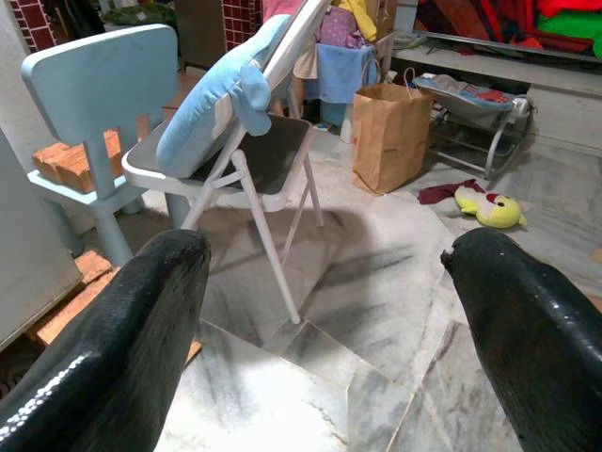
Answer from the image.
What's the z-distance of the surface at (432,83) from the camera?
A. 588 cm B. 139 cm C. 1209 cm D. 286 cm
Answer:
B
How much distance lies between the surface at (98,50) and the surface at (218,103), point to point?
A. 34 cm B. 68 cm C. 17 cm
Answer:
A
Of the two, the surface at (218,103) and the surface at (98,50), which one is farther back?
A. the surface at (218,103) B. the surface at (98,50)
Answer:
B
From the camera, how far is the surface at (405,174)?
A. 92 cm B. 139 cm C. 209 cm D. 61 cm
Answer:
B
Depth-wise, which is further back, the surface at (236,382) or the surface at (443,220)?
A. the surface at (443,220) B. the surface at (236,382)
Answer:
A
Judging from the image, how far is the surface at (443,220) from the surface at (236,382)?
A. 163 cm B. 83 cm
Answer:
B
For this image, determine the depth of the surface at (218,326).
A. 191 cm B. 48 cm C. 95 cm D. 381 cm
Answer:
C
